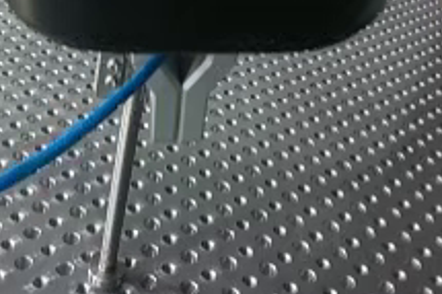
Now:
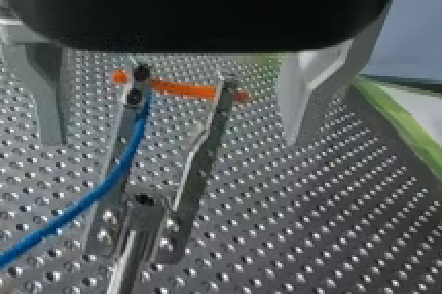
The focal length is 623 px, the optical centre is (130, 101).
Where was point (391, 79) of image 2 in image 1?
out of view
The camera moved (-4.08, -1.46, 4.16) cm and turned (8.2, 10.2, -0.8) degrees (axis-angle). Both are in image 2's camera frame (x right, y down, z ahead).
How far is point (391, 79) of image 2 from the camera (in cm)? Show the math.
Same point in image 1: out of view, so can't triangulate
Estimated depth ≈ 89.4 cm
